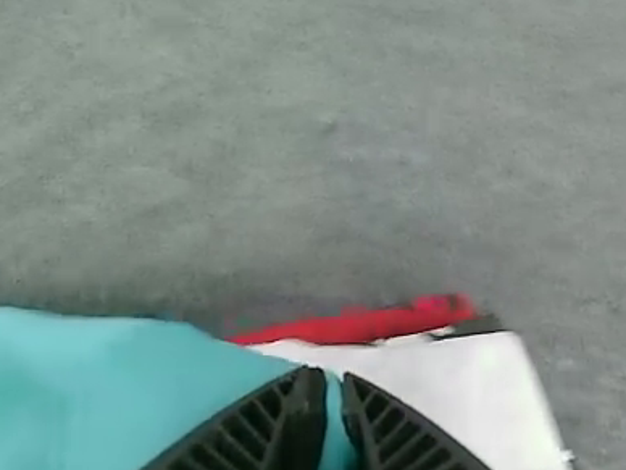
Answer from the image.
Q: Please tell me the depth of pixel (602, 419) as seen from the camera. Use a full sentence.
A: Pixel (602, 419) appears at a camera distance of 13.2 inches.
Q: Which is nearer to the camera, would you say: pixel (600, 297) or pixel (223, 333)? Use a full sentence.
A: Between pixel (223, 333) and pixel (600, 297), the nearer to the camera turns out to be pixel (223, 333).
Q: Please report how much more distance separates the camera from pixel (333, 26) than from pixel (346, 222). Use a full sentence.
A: Behind pixel (346, 222), at a greater camera distance, sits pixel (333, 26), by 2.1 inches.
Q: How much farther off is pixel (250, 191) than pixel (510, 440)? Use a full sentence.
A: Compared with pixel (510, 440), pixel (250, 191) is farther from the lens by 3.0 inches.
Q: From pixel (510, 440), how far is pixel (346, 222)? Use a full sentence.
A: Between pixel (510, 440) and pixel (346, 222), the distance is 5.2 inches.
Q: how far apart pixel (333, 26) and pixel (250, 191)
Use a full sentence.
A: Taking depth into account, pixel (333, 26) and pixel (250, 191) are 4.6 inches apart.
